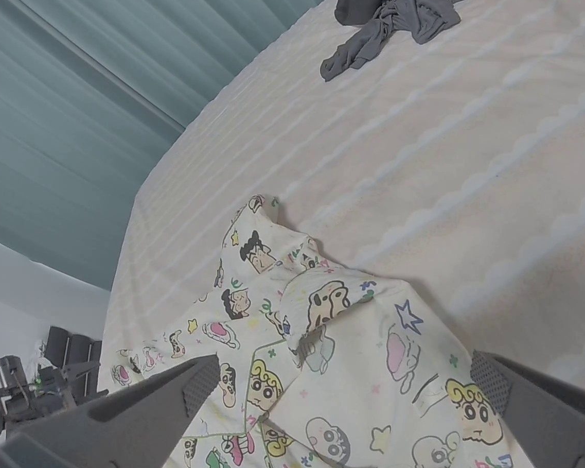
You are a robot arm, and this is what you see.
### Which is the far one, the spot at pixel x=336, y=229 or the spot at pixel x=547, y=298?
The spot at pixel x=336, y=229 is the farther one.

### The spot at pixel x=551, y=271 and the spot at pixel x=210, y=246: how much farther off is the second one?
by 13.1 inches

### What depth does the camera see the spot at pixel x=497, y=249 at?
6.1 inches from the camera.

